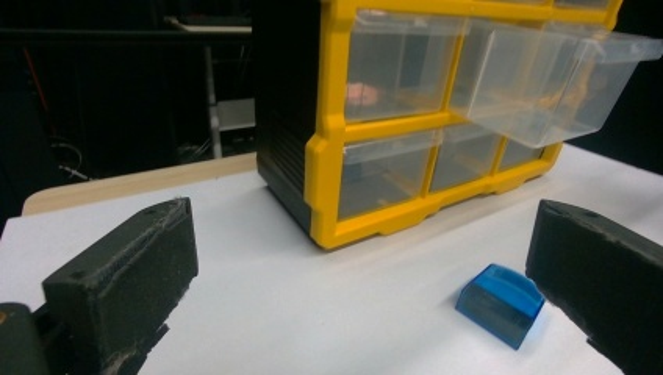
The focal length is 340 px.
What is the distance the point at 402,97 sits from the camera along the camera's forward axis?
0.29 meters

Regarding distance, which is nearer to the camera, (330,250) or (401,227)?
(330,250)

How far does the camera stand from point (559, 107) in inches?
9.65

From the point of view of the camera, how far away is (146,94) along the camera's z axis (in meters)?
1.23

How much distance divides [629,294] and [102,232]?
14.98 inches

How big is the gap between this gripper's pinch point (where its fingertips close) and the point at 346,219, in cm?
21.4

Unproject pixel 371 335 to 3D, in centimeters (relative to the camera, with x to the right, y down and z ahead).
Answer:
(2.9, 10.8, 24.9)

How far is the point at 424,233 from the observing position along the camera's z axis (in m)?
0.36

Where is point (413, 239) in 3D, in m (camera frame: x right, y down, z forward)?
(0.084, 0.054, 0.350)

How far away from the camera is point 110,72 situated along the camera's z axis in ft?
3.91

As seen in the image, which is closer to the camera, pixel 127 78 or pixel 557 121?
pixel 557 121

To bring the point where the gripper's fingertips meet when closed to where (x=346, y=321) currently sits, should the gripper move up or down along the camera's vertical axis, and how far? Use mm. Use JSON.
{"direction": "down", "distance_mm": 94}

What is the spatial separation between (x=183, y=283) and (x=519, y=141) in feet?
0.89

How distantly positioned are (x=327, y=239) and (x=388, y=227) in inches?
2.91

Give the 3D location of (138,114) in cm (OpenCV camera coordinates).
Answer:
(-72.4, -27.4, 126.4)

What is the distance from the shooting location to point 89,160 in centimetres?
135.9

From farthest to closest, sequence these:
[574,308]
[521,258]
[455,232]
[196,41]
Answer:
[196,41] > [455,232] > [521,258] > [574,308]

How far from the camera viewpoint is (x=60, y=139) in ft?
4.23

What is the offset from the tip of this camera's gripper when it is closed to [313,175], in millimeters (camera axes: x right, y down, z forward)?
(-24, -17, 153)

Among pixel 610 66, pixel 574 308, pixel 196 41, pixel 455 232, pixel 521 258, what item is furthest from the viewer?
pixel 196 41

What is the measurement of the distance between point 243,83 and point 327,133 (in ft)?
6.42

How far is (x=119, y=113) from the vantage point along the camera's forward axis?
1.26m

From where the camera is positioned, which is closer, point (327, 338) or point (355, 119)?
point (327, 338)

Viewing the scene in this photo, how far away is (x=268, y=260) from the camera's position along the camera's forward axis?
0.31 metres

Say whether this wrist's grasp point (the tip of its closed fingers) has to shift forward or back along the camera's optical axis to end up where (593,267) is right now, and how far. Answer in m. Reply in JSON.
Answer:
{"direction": "back", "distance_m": 0.041}

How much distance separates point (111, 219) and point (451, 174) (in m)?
0.36

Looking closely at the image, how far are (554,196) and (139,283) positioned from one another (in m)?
0.51
